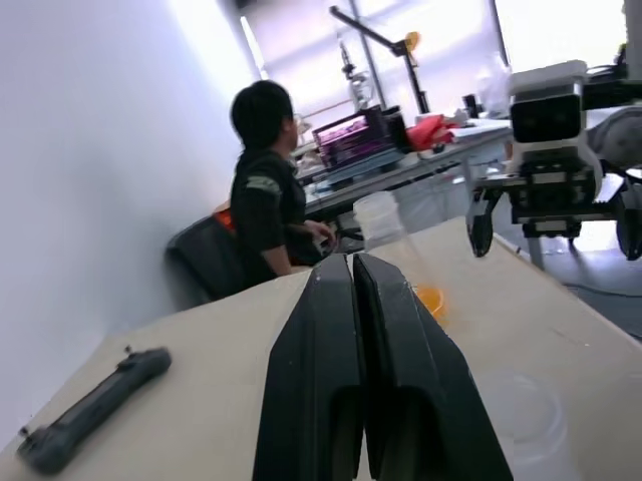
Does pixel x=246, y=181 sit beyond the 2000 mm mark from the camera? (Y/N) N.
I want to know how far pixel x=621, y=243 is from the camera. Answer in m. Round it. Around 0.25 m.
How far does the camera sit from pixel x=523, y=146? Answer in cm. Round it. Around 29 cm.
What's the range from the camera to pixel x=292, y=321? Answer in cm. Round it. Around 7 cm.
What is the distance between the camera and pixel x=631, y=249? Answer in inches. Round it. Around 10 in.
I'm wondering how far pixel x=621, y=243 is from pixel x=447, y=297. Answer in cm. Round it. Around 26 cm.
